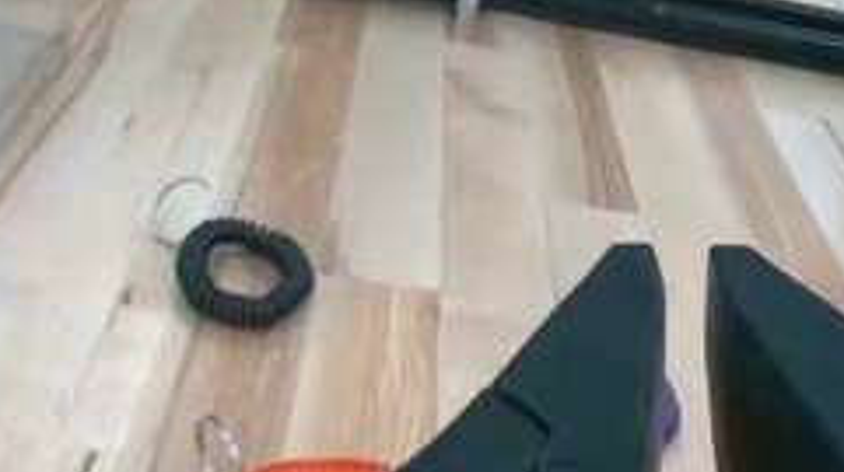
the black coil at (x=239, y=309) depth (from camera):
36 centimetres
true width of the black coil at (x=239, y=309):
4 centimetres
